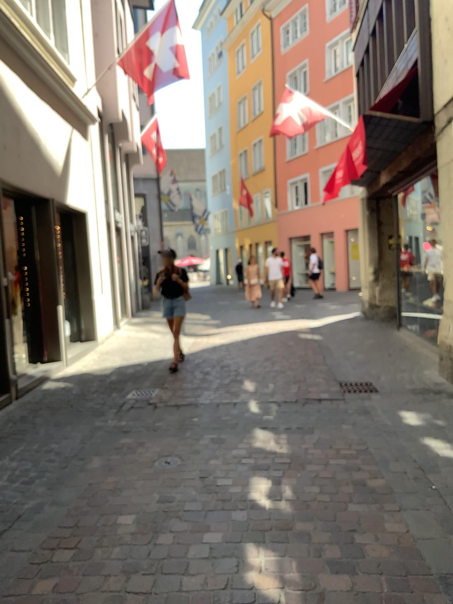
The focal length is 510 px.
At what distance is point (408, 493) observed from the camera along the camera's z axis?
2965 mm

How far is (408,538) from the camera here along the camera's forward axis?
2.50m

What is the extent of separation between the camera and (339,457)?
351 centimetres

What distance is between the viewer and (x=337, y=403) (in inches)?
192

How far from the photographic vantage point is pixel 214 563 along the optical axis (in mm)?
2309

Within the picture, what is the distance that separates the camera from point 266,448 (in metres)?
3.75

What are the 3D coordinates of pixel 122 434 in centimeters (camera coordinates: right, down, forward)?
(-87, 111, 425)

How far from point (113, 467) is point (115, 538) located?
975mm

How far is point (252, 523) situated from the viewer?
2656 millimetres

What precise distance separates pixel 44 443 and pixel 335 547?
259 cm

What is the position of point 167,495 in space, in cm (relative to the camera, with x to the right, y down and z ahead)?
(-36, 116, 305)

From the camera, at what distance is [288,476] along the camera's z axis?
323cm

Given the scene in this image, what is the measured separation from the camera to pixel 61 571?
2369 mm

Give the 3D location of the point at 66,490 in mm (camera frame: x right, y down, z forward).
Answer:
(-1018, 1201, 3229)
